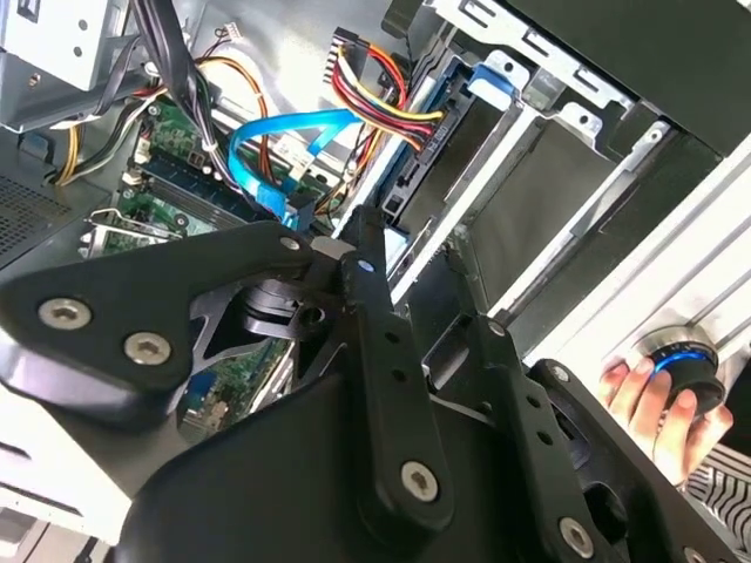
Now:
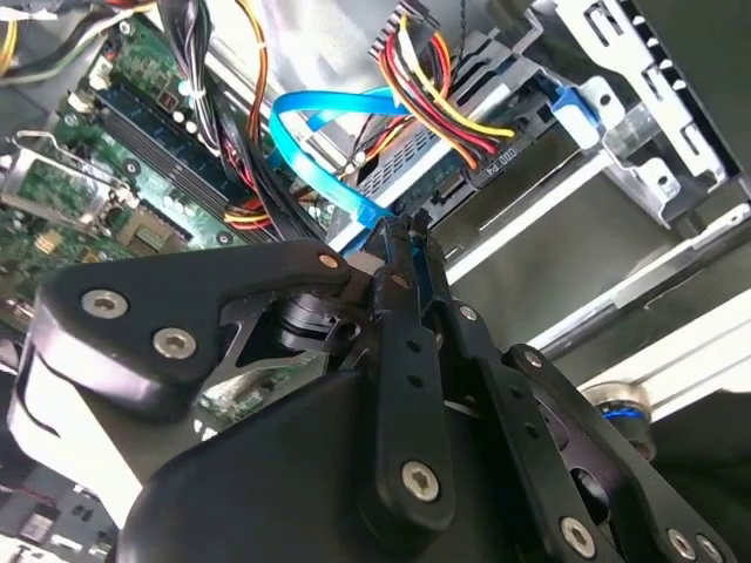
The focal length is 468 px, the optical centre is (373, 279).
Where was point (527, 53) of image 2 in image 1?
[451, 46]
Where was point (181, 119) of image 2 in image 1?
[209, 171]
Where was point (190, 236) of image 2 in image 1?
hidden
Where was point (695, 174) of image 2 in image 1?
[601, 107]
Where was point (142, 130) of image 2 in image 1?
[181, 188]
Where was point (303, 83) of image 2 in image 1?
hidden
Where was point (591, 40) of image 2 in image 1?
[472, 26]
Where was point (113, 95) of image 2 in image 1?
[153, 165]
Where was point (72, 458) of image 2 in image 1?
on the gripper
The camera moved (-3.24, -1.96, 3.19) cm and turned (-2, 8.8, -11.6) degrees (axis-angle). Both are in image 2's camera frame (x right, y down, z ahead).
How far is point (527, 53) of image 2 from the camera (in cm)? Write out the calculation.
Same point in image 1: (451, 46)
Lens distortion: small
With the camera's turn undone = (451, 46) rotated by (2, -8.8, 11.6) degrees = (426, 44)
Disparity in x = 426 - 527 = -101 px
Pixels from centre = 426 - 373 = 53 px
Depth = (focal length · move right - pixels from centre · move ahead) / disparity = (468 · (-3.24) - 53 · 3.19) / (-101) = (-1516.32 - 169.07) / (-101) = -1685.39 / (-101) = 16.7 cm
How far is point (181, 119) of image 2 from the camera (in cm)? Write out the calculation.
Same point in image 1: (209, 171)
Lens distortion: small
With the camera's turn undone = (209, 171) rotated by (2, -8.8, 11.6) degrees = (151, 105)
Disparity in x = 151 - 181 = -30 px
Pixels from centre = 151 - 373 = -222 px
Depth = (focal length · move right - pixels from centre · move ahead) / disparity = (468 · (-3.24) - (-222) · 3.19) / (-30) = (-1516.32 - (-708.18)) / (-30) = -808.14 / (-30) = 26.9 cm
